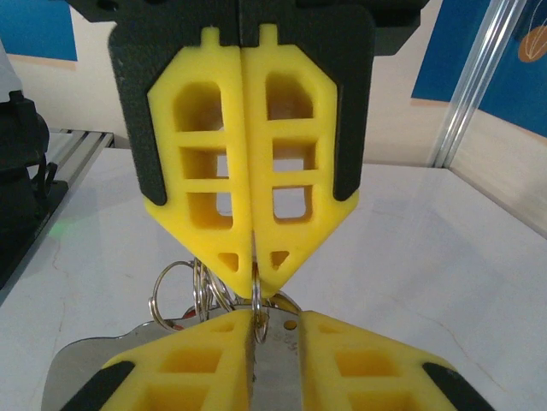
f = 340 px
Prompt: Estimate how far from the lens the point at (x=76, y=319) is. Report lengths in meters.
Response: 0.285 meters

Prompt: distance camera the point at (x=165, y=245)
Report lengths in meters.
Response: 0.385 meters

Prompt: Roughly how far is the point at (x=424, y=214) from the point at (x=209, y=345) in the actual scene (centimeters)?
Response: 53.7 centimeters

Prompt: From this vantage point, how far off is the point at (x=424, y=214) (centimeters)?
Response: 54.1 centimeters

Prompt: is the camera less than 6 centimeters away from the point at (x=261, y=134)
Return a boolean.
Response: False

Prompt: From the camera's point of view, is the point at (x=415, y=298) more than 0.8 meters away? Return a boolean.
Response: False

